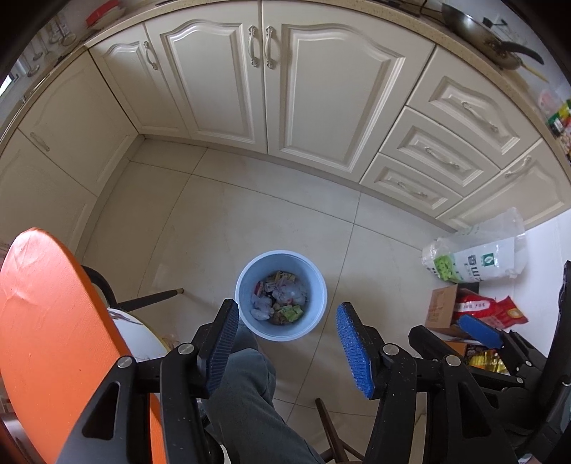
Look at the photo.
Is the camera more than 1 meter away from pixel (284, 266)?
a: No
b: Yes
a
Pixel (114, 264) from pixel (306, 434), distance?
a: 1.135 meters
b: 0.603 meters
a
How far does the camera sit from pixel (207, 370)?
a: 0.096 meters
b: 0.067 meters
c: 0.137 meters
b
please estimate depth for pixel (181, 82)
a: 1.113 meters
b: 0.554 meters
b
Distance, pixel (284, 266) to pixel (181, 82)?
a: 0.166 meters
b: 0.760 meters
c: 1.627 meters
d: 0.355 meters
b
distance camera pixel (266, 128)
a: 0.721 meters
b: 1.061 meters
a
